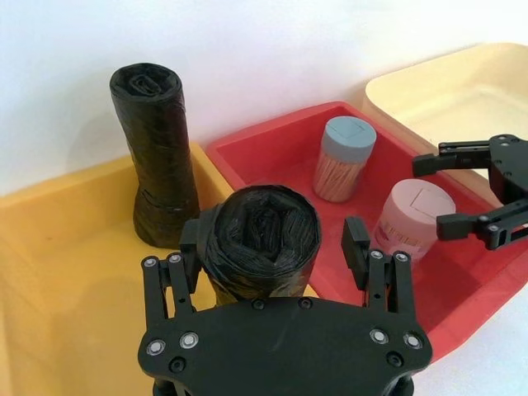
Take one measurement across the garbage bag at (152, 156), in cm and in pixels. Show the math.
Physical span ≈ 4.0 cm
Endpoints: (132, 160), (188, 150)
Span in the image = √((188 − 132)² + (160 − 150)²) = 57 px
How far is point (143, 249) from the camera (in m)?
0.30
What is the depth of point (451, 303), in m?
0.28
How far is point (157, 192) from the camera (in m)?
0.25
